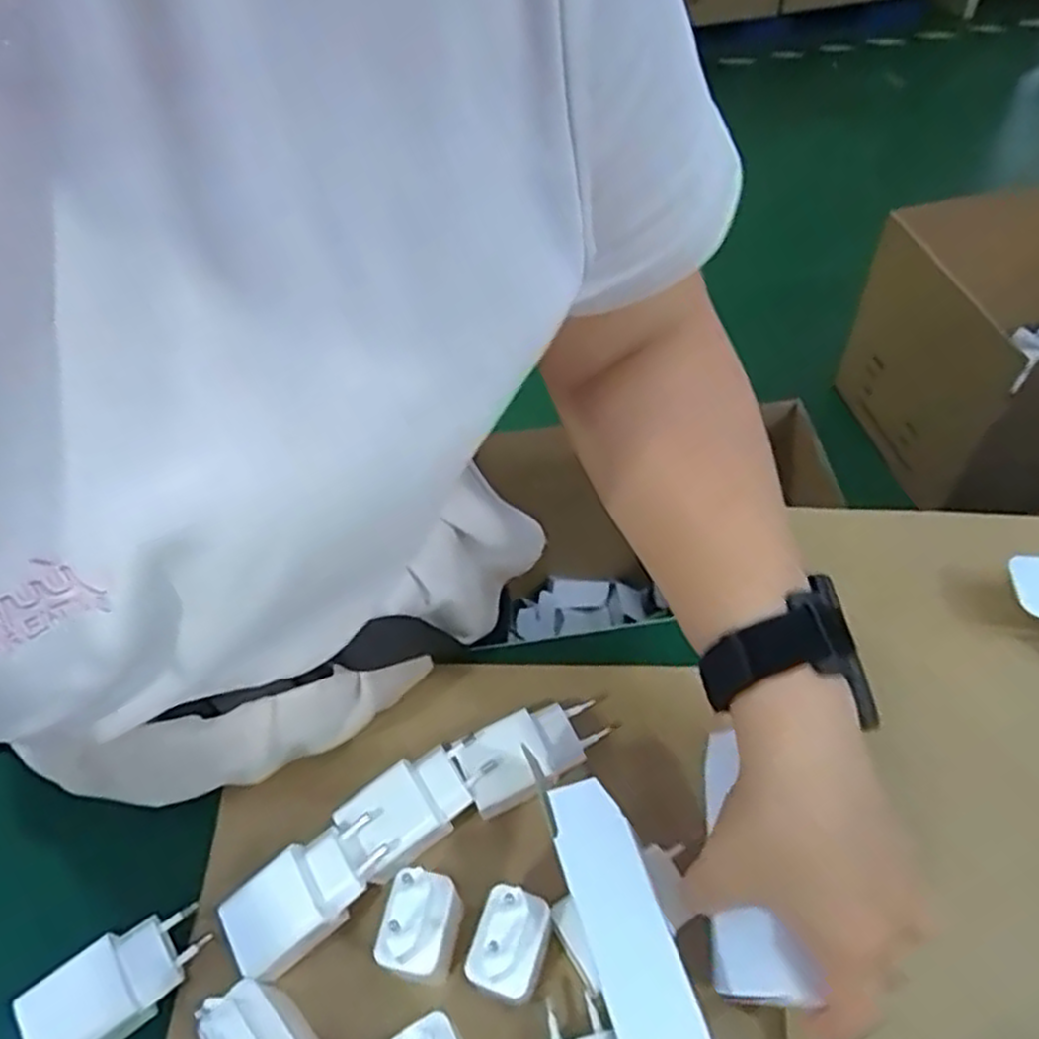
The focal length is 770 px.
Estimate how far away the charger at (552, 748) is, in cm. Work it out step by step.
Edge pixels: (460, 775), (595, 701)
True size ≈ 8.2 cm
Size in the image = √((595 − 460)² + (775 − 701)²) = 154 px
Depth = focal length × true size ÷ size in the image = 770 × 8.2 ÷ 154 = 41.0 cm
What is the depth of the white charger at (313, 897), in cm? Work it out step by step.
Edge pixels: (238, 970), (388, 846)
True size ≈ 9.2 cm
Size in the image = √((388 − 238)² + (970 − 846)²) = 195 px
Depth = focal length × true size ÷ size in the image = 770 × 9.2 ÷ 195 = 36.3 cm
